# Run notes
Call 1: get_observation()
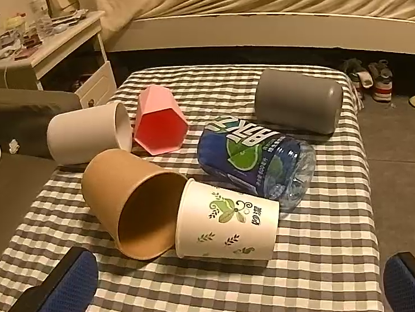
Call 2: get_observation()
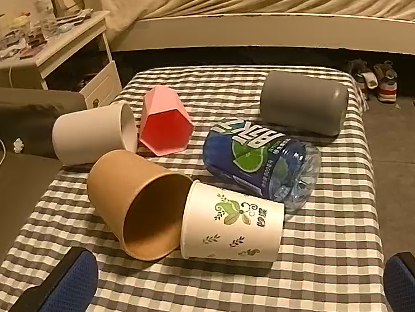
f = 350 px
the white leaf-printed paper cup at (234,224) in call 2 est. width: 2.3 inches
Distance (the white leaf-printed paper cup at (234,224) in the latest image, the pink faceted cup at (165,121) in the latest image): 7.3 inches
